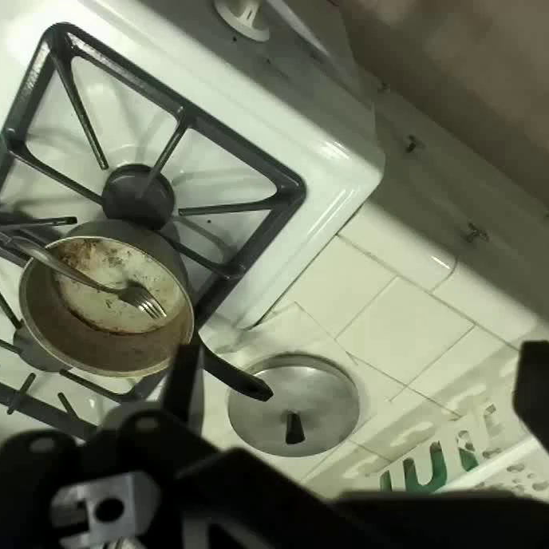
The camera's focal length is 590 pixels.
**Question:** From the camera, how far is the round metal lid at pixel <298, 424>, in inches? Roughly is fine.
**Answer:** Roughly 26 in

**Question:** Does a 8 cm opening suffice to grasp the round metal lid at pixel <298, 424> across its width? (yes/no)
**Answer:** No

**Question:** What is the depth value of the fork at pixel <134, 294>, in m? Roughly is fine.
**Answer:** Roughly 0.59 m

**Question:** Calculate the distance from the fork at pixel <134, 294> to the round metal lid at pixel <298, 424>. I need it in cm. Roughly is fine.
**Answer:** Roughly 24 cm

